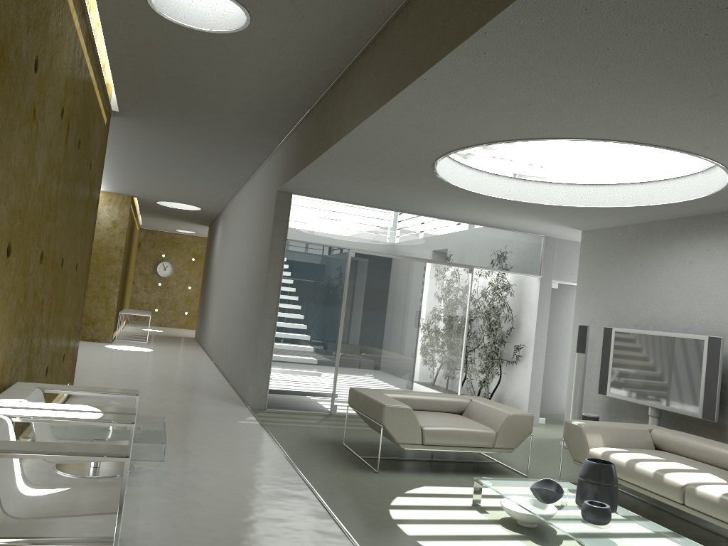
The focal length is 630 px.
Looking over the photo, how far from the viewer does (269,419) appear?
7147 mm

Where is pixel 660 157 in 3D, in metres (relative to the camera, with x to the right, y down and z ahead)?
(2.61, -1.02, 5.56)

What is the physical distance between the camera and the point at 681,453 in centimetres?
533

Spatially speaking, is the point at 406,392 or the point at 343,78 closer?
the point at 343,78

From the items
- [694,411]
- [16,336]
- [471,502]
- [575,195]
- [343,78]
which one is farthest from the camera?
[575,195]

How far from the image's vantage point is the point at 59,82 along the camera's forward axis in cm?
408

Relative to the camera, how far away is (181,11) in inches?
183

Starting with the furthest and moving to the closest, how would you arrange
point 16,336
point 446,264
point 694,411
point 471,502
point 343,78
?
1. point 446,264
2. point 694,411
3. point 343,78
4. point 471,502
5. point 16,336

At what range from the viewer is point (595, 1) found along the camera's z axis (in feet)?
8.47

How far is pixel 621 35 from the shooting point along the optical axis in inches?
112

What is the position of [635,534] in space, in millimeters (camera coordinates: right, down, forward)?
(1621, 1557, 3758)

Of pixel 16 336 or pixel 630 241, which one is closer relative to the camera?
pixel 16 336

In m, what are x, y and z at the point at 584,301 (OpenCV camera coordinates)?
(2.81, 0.36, 8.02)

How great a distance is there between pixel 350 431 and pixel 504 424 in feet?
6.46

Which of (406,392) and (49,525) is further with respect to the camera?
(406,392)

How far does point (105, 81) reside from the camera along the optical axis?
6507 millimetres

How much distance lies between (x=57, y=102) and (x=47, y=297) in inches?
58.1

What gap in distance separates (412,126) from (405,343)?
425 cm

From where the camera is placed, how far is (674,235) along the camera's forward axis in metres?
6.76

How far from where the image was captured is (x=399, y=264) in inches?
326

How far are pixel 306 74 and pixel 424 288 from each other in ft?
12.4

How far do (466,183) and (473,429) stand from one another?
97.3 inches

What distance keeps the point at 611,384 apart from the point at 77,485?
581 centimetres
